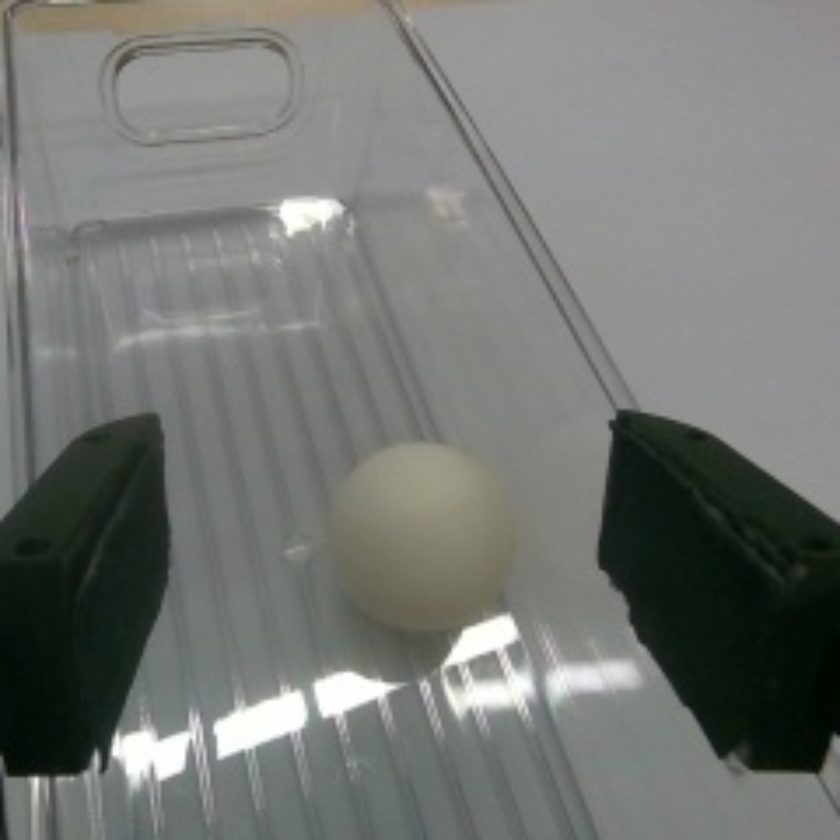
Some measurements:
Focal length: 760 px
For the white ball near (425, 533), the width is 1.5 inches.
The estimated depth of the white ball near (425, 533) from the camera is 6.2 inches.
